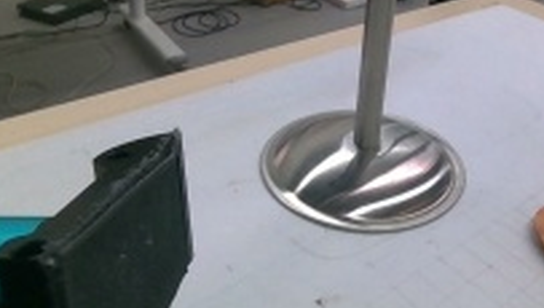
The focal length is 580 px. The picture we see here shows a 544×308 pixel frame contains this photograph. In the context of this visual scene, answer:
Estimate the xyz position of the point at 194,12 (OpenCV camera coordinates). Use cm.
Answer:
(-29.3, -55.5, 232.7)

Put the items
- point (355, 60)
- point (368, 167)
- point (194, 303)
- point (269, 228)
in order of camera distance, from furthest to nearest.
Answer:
point (355, 60)
point (368, 167)
point (269, 228)
point (194, 303)

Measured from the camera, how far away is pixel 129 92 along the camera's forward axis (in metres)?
0.519

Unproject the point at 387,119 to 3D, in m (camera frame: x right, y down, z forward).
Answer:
(0.095, -0.029, 0.469)

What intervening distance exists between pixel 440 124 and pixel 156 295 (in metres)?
0.420

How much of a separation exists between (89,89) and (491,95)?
58.73 inches

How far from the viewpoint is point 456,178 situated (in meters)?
0.408

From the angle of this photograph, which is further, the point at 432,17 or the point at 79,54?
the point at 79,54

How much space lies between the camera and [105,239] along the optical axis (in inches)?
2.92

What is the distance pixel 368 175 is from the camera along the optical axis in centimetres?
40.7

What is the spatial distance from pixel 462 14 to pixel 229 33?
1.551 m

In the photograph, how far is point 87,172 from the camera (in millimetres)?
426

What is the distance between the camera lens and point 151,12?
2319 mm

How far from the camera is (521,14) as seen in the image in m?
0.688

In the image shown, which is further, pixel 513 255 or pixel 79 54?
pixel 79 54

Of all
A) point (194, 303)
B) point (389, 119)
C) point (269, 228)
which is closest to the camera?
point (194, 303)

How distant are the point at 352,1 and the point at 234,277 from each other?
2.194 m

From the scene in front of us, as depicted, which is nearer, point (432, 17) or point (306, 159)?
point (306, 159)

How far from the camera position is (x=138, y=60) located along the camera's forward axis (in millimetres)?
1970

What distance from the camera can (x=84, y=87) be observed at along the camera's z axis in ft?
5.978

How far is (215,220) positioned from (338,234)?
0.258 feet

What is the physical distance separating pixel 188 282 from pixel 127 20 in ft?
6.238

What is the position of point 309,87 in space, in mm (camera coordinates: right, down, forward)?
(35, -61, 528)
